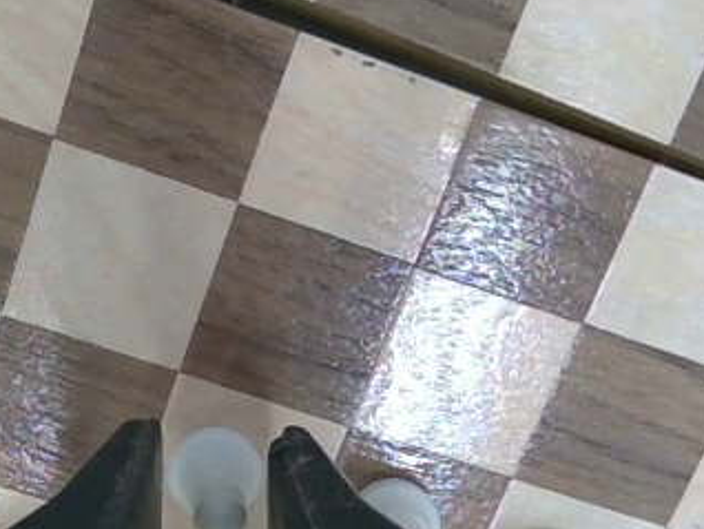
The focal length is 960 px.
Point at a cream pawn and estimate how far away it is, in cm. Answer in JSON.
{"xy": [215, 474], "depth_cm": 16.3}
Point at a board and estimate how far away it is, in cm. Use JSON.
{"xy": [120, 251], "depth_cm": 15.4}
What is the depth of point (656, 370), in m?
0.162
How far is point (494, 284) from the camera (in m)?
0.157
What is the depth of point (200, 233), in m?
0.154
